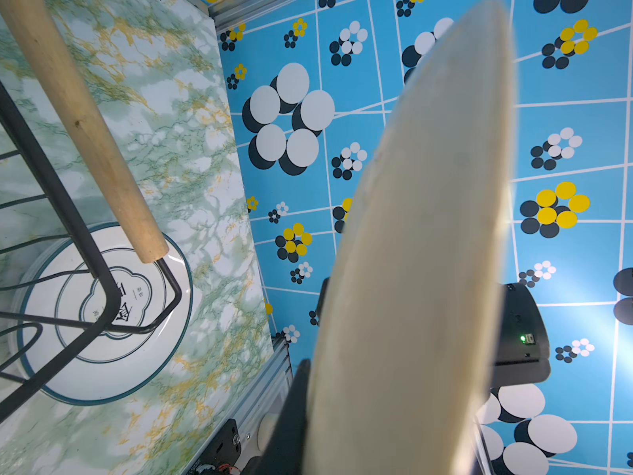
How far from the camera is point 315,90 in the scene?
21.54 inches

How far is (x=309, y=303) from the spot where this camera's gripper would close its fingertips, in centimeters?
57.9

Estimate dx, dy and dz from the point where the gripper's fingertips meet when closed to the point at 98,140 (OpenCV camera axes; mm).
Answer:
(-126, -97, 54)

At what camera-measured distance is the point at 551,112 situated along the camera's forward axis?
417 mm

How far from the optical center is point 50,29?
0.131 metres

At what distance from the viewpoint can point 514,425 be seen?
55.4 centimetres

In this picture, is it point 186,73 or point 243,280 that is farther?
point 243,280

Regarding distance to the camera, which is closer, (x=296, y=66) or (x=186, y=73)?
(x=186, y=73)

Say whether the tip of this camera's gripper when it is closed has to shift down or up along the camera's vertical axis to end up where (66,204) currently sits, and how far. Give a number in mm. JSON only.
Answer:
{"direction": "up", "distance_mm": 66}

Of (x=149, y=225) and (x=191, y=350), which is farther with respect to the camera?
(x=191, y=350)

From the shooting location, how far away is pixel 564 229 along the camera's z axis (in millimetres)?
445

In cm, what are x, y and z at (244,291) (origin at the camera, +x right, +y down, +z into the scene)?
(-15.0, 10.3, 57.1)

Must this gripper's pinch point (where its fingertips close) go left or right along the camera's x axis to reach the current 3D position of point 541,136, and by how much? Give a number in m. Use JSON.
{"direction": "right", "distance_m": 0.379}

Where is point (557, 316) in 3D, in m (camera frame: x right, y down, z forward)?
(0.438, 0.133, 0.479)

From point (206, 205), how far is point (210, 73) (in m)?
0.249

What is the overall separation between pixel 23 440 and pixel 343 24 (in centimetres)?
69.4

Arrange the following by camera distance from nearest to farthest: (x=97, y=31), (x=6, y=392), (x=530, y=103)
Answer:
(x=6, y=392) < (x=97, y=31) < (x=530, y=103)

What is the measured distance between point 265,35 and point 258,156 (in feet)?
0.789

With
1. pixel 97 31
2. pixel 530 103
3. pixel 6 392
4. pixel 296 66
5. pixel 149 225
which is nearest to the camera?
pixel 149 225

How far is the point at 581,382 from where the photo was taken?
0.491m

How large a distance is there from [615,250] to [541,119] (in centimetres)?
23.7

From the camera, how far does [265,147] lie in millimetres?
613

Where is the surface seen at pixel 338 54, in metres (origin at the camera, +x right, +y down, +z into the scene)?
(0.045, -0.346, 0.516)

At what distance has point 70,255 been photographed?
0.271 m

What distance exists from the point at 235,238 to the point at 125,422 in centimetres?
30.7

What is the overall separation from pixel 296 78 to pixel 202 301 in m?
0.456

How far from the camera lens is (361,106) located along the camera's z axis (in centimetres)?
52.4
